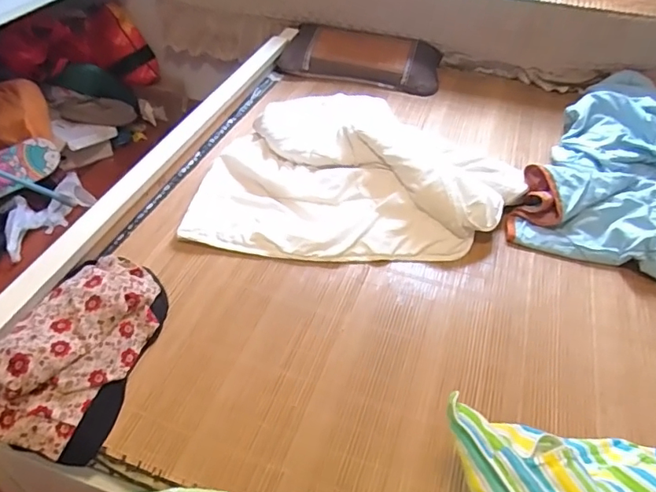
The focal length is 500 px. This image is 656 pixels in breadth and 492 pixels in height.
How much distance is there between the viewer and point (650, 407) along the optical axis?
819 mm

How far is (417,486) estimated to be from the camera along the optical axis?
0.712 meters

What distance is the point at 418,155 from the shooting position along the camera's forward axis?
44.87 inches

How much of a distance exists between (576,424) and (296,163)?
0.803 metres

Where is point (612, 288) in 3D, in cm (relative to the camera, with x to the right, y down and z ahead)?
(57.6, 8.7, 101.8)

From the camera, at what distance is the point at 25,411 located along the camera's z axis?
738 mm

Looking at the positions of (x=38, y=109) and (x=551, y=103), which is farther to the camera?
(x=38, y=109)

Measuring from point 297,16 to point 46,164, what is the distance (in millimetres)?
987

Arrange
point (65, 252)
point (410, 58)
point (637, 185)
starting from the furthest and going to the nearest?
1. point (410, 58)
2. point (637, 185)
3. point (65, 252)

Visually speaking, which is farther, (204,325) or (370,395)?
(204,325)

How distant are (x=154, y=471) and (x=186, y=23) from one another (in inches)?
63.13

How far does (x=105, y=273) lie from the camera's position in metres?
0.878

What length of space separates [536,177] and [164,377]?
896 mm

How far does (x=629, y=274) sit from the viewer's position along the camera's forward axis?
1045 millimetres

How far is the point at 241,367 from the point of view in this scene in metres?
0.844

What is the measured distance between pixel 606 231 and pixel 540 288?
8.92 inches

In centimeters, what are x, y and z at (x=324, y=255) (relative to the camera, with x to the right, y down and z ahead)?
(-0.7, 2.0, 102.8)

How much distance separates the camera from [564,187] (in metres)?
1.117

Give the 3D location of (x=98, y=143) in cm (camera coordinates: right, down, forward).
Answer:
(-86.8, -38.9, 190.1)

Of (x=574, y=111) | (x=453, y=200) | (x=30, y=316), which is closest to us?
(x=30, y=316)

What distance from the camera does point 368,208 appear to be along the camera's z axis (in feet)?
3.543

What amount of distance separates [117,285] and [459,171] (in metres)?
0.732

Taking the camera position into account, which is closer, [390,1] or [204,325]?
[204,325]
